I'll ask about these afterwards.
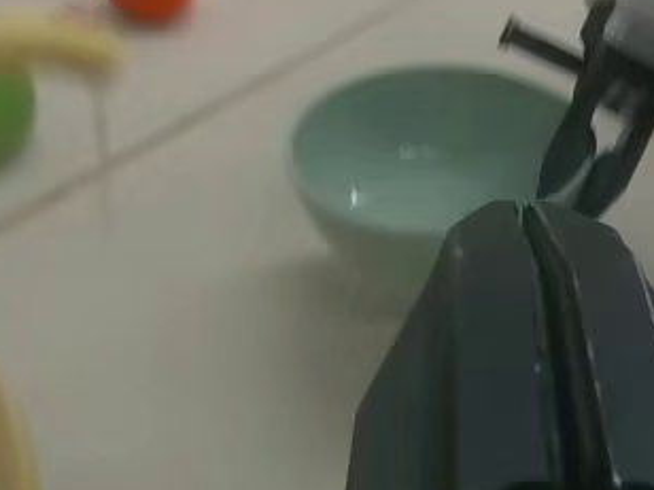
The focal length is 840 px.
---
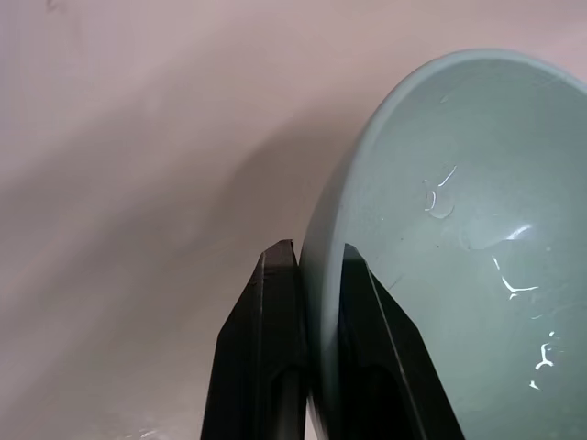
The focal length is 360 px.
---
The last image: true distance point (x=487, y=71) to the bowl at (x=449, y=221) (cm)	6.2
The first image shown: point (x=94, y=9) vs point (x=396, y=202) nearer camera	point (x=396, y=202)
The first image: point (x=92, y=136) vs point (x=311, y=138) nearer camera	point (x=311, y=138)
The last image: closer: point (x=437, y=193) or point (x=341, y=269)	point (x=341, y=269)
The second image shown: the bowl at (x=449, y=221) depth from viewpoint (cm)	13.8
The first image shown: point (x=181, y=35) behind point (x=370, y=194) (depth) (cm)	18.1
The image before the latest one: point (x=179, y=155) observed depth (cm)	46.7
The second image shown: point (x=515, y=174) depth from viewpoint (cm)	13.6
